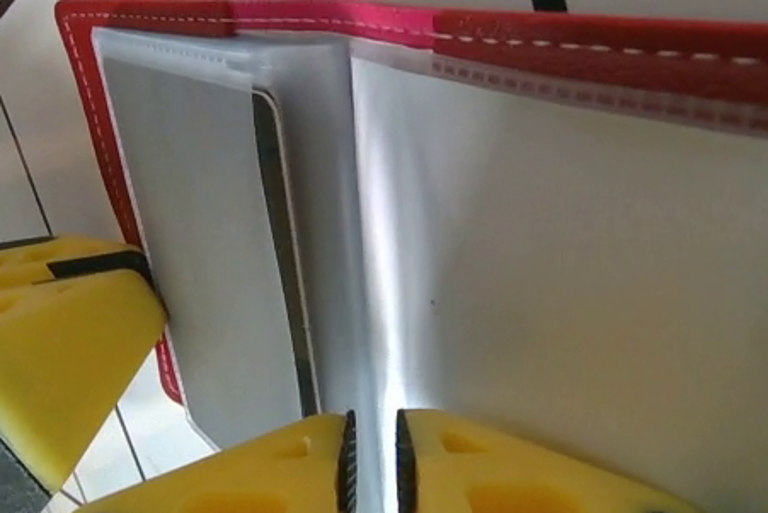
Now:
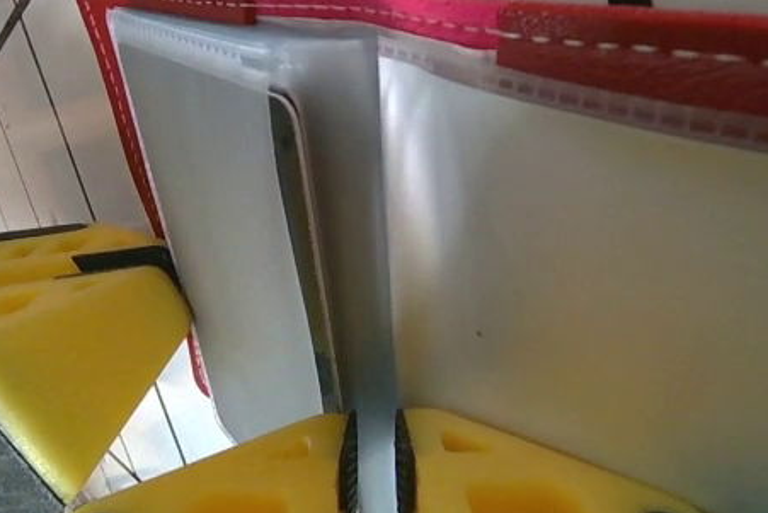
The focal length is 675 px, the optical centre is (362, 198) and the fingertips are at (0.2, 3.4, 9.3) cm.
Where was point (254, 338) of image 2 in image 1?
[231, 338]
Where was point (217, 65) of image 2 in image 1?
[203, 70]
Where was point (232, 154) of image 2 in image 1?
[215, 152]
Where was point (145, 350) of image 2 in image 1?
[125, 348]
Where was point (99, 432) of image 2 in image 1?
[86, 424]
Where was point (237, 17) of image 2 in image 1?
[217, 31]
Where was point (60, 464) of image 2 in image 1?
[47, 456]
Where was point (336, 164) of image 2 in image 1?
[312, 161]
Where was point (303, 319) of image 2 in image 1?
[283, 317]
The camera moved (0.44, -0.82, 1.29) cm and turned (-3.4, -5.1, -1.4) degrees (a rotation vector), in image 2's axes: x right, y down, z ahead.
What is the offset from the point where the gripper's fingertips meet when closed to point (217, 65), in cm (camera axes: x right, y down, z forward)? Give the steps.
Same point in image 1: (203, 70)
Lens distortion: small
With the camera's turn undone = (203, 70) rotated by (3.4, 5.1, 1.4) degrees = (267, 27)
Parallax in x = 267 - 217 = 50 px
Pixels from centre = 267 - 362 = -95 px
Depth = (focal length * move right - pixels from centre * move ahead) / parallax = (675 * 0.44 - (-95) * 1.29) / 50 = (297 - (-122.55)) / 50 = 419.55 / 50 = 8.4 cm
Right of the camera = (x - centre x) * depth / focal length = (217 - 362) * 8.4 / 675 = -1.8 cm
Down from the camera = (y - centre y) * depth / focal length = (65 - 198) * 8.4 / 675 = -1.7 cm
From the fingertips = (right, down, depth) - fingertips = (-1.8, -1.7, 8.4) - (0.2, 3.4, 9.3) = (-2.0, -5.1, -0.9) cm
Would closing now pinch that exact spot? no
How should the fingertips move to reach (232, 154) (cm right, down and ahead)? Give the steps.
Same point in image 1: (215, 152)
Lens distortion: small
With the camera's turn undone = (215, 152) rotated by (3.4, 5.1, 1.4) degrees = (278, 110)
Parallax in x = 278 - 232 = 46 px
Pixels from centre = 278 - 362 = -84 px
Depth = (focal length * move right - pixels from centre * move ahead) / parallax = (675 * 0.44 - (-84) * 1.29) / 46 = (297 - (-108.36)) / 46 = 405.36 / 46 = 8.8 cm
Right of the camera = (x - centre x) * depth / focal length = (232 - 362) * 8.8 / 675 = -1.7 cm
Down from the camera = (y - centre y) * depth / focal length = (154 - 198) * 8.8 / 675 = -0.6 cm
From the fingertips = (right, down, depth) - fingertips = (-1.7, -0.6, 8.8) - (0.2, 3.4, 9.3) = (-1.9, -4.0, -0.5) cm
Would closing now pinch that exact spot? no
